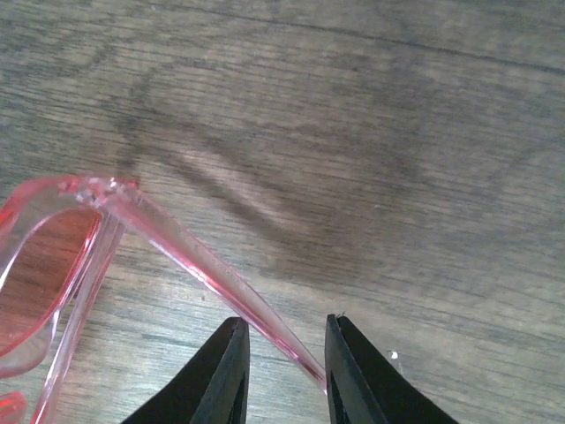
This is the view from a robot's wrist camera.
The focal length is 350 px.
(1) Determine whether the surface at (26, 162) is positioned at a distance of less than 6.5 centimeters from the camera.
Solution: No.
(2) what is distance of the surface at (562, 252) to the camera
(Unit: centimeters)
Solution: Approx. 11.0 centimeters.
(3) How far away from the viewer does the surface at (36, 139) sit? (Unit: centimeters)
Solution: Approx. 11.6 centimeters.
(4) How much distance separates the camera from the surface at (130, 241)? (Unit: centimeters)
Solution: Approx. 12.0 centimeters.
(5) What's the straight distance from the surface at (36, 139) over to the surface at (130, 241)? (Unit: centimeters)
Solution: Approx. 4.7 centimeters.
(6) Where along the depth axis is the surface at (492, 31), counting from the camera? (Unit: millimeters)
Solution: Approx. 100 millimeters.
